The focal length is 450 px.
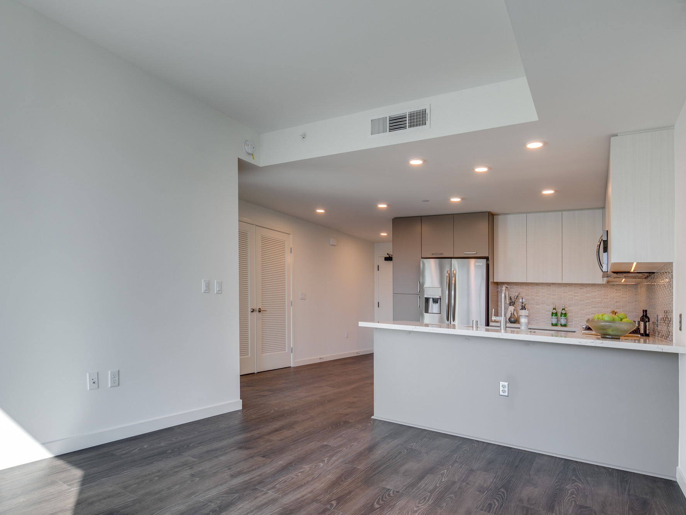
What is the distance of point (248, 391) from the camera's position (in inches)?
200

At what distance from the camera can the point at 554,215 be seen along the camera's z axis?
6314 millimetres

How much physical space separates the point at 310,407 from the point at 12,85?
3.44 meters

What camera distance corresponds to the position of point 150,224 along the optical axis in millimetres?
3505

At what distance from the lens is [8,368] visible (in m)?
2.64

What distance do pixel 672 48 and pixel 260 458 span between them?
325 cm

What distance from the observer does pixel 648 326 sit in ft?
16.4

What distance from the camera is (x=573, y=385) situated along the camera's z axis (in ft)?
10.1

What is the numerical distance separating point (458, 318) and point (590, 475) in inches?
143

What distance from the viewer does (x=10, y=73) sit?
8.96 ft

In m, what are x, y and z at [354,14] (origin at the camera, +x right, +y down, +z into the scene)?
(0.07, -1.43, 2.63)

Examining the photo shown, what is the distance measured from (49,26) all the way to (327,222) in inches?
196

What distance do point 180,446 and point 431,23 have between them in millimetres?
3241

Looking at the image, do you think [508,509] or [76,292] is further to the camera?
[76,292]

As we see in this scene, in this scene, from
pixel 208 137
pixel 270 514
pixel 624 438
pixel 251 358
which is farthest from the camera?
pixel 251 358

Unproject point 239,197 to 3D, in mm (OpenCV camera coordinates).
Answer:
(-1399, -809, 6031)

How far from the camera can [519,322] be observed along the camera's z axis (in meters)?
6.44

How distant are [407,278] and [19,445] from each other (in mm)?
5201

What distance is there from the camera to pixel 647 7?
185cm

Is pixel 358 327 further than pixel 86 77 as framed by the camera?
Yes

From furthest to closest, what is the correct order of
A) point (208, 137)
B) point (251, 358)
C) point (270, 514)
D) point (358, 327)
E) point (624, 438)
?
point (358, 327), point (251, 358), point (208, 137), point (624, 438), point (270, 514)

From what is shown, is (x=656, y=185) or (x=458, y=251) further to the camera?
(x=458, y=251)

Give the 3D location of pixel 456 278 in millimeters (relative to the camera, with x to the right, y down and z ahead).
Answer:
(1650, 300, 6509)
